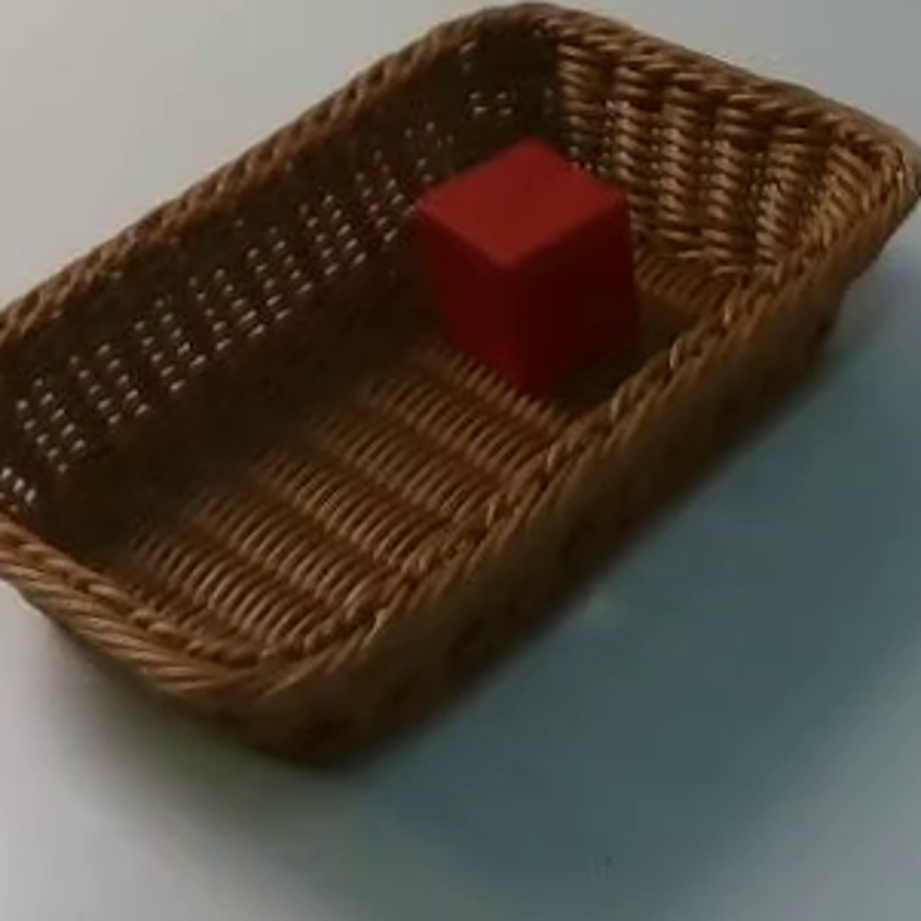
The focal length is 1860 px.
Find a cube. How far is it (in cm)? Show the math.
Position in the image: (530, 258)
Edges: (484, 164), (587, 369)
Span in pixels = sqrt((587 - 484)^2 + (369 - 164)^2) = 229 px
True span ≈ 7.4 cm
Distance from the camera = focal length * true span / span in pixels = 1860 * 7.4 / 229 = 60.1 cm
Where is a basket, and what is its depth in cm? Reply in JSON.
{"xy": [117, 610], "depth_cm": 48.7}
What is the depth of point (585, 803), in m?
0.51
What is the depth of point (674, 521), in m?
0.58
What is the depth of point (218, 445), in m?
0.61
